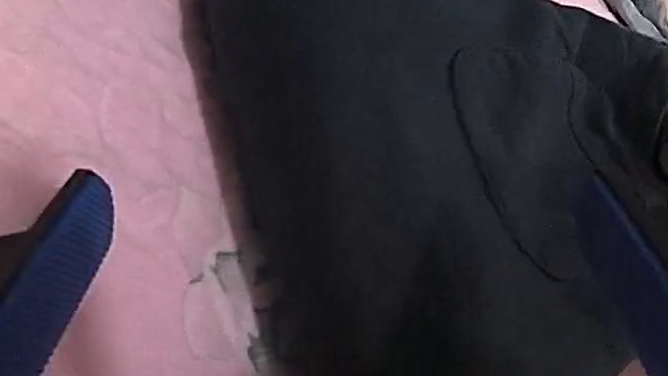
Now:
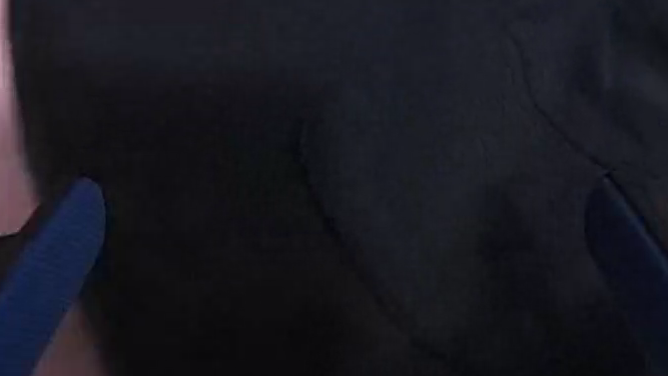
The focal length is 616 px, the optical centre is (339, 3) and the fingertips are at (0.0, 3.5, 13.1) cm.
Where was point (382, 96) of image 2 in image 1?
[492, 72]
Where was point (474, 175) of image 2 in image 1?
[539, 150]
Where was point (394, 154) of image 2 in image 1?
[499, 112]
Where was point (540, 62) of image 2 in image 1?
[578, 99]
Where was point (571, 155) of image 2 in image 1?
[586, 165]
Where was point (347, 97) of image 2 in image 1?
[478, 61]
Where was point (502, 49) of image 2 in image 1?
[565, 73]
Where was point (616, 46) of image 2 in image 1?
[620, 113]
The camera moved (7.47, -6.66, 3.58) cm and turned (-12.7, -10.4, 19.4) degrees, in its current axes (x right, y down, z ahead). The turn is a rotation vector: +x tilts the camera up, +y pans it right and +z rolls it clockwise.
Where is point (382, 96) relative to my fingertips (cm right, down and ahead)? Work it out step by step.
Match in image 1: (492, 72)
Lens distortion: small
Corrected for the turn = (492, 72) rotated by (12.7, 10.4, -19.4) degrees = (610, -142)
Shift in y = -142 - 96 = -238 px
Pixels from centre = -142 - 3 = -145 px
Depth = (focal length * move down - pixels from centre * move ahead) / shift = (616 * (-6.66) - (-145) * 3.58) / (-238) = (-4102.56 - (-519.1)) / (-238) = -3583.46 / (-238) = 15.1 cm
Right of the camera = (x - centre x) * depth / focal length = (382 - 339) * 15.1 / 616 = 1.1 cm
Down from the camera = (y - centre y) * depth / focal length = (96 - 3) * 15.1 / 616 = 2.3 cm
From the fingertips = (right, down, depth) - fingertips = (1.1, 2.3, 15.1) - (0.0, 3.5, 13.1) = (1.1, -1.2, 2.0) cm
Would closing now pinch that exact spot? no
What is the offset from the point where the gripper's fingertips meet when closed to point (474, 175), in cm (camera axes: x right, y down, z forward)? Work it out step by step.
Match in image 1: (539, 150)
Lens distortion: large, but it has little effect on this depth
Corrected for the turn = (539, 150) rotated by (12.7, 10.4, -19.4) degrees = (684, -80)
Shift in y = -80 - 175 = -255 px
Pixels from centre = -80 - 3 = -83 px
Depth = (focal length * move down - pixels from centre * move ahead) / shift = (616 * (-6.66) - (-83) * 3.58) / (-255) = (-4102.56 - (-297.14)) / (-255) = -3805.42 / (-255) = 14.9 cm
Right of the camera ~ 3.4 cm
Down from the camera ~ 4.4 cm
From the fingertips = (right, down, depth) - fingertips = (3.4, 4.4, 14.9) - (0.0, 3.5, 13.1) = (3.4, 0.9, 1.8) cm
Would closing now pinch that exact spot? no
